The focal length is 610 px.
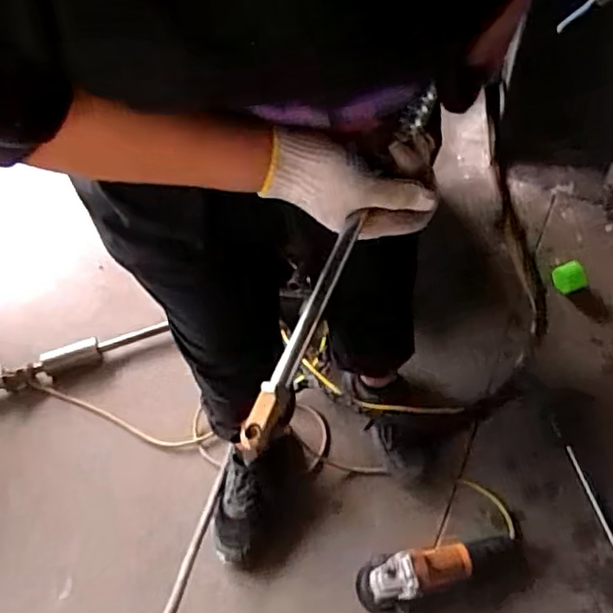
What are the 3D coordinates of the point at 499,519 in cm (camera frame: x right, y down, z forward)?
(36.5, 40.2, 116.3)

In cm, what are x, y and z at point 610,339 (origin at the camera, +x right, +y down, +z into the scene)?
(71.2, 7.8, 141.4)

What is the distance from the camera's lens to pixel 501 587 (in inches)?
42.93

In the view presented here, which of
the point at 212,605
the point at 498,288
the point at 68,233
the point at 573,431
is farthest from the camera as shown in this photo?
the point at 68,233

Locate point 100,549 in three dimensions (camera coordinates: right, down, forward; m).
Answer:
(-0.401, 0.472, 1.221)

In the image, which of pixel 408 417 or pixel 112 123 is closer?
pixel 112 123

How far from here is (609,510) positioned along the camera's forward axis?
1158 mm

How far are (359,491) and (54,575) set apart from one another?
1.931ft

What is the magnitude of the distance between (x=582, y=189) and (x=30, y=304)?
1489 mm

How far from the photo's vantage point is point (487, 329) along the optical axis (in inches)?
54.28

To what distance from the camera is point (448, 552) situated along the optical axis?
106.8 centimetres

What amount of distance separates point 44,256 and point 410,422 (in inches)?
41.44

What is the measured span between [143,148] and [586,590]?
106.2cm

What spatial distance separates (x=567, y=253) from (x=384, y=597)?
3.305 feet

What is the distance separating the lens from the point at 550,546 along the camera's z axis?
3.708 feet

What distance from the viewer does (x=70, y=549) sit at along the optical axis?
3.959 feet

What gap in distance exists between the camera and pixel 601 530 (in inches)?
44.73

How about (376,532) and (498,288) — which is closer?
(376,532)

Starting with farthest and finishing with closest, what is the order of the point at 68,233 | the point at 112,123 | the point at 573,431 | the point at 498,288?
the point at 68,233 → the point at 498,288 → the point at 573,431 → the point at 112,123

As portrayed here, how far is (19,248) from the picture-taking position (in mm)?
1671

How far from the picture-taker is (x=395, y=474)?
1.214 m

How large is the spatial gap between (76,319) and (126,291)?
141mm

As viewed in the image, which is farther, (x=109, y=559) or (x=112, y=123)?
(x=109, y=559)
